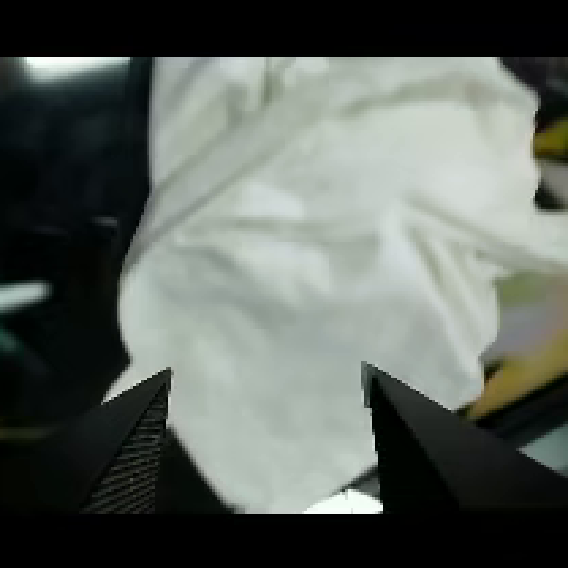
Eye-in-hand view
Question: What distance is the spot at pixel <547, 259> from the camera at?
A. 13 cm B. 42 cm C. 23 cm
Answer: B

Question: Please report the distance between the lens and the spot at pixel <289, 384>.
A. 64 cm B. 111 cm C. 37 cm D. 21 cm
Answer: C

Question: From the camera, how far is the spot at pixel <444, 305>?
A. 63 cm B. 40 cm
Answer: B

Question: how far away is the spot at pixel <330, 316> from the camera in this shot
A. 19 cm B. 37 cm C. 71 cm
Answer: B

